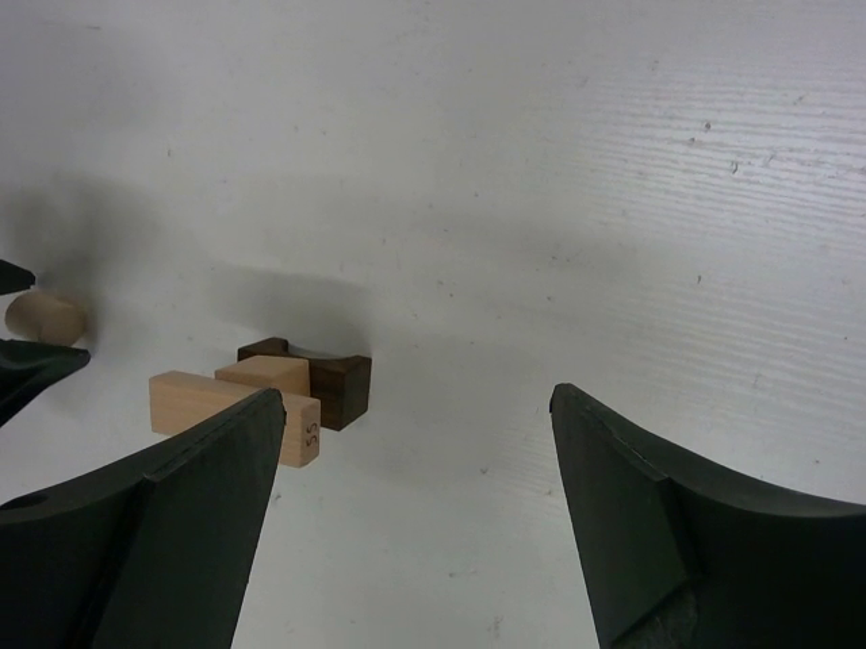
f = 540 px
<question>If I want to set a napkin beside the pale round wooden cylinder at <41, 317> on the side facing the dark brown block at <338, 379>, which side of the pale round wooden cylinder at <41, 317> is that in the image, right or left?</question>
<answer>Right</answer>
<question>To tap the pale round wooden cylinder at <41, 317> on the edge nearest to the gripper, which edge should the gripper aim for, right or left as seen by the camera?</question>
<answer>Right</answer>
